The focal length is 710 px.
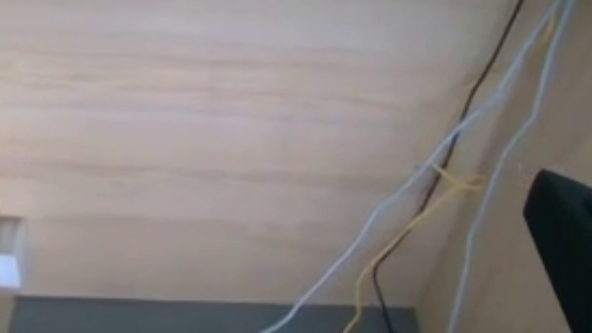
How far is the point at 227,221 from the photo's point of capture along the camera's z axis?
1.15 metres

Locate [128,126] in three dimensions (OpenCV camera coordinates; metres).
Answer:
(-0.232, -0.053, 1.002)

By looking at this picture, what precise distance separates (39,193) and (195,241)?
0.26 meters

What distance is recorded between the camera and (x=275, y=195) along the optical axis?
1.12 meters

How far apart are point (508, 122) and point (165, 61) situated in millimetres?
473

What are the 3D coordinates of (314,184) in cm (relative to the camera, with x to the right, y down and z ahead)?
(2.9, 3.3, 111.6)

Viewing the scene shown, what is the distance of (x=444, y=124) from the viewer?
41.87 inches

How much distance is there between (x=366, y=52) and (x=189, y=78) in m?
0.23

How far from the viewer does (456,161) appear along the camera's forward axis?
1.11m

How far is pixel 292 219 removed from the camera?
1.16m

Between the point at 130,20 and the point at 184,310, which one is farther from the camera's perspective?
the point at 184,310

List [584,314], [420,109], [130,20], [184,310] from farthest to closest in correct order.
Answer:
[184,310] > [420,109] > [130,20] > [584,314]

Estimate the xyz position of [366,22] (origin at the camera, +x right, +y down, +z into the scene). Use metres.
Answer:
(0.087, -0.175, 0.939)

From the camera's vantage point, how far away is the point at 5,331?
1.14m

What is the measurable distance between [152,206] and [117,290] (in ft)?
0.72

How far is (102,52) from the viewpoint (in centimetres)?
92.0

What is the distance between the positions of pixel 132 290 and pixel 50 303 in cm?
14.4

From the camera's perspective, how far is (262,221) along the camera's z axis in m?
1.16

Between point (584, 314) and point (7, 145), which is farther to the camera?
point (7, 145)

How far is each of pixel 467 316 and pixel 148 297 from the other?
536 mm

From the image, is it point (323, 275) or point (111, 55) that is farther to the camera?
point (323, 275)

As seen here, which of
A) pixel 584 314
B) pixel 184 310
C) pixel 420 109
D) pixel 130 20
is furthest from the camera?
pixel 184 310

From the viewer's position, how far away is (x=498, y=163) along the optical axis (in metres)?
1.06
